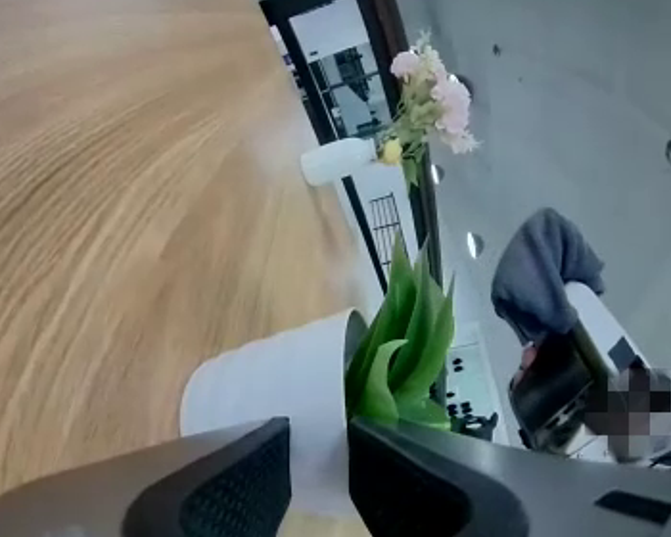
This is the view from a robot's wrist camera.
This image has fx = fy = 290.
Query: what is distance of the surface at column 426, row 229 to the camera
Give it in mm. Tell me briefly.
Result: About 939 mm from the camera.
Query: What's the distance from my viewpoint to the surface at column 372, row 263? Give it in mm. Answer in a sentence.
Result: The depth is 1110 mm.
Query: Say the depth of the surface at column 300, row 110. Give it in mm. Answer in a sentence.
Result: I'd estimate 566 mm.
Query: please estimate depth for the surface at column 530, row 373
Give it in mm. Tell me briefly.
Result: Maybe 214 mm.
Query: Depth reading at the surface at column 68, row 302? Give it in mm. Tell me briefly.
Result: Around 89 mm.
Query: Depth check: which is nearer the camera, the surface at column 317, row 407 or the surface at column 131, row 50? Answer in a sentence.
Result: That would be the surface at column 317, row 407.
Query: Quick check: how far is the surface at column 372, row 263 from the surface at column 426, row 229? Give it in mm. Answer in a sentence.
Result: It comes to 258 mm.
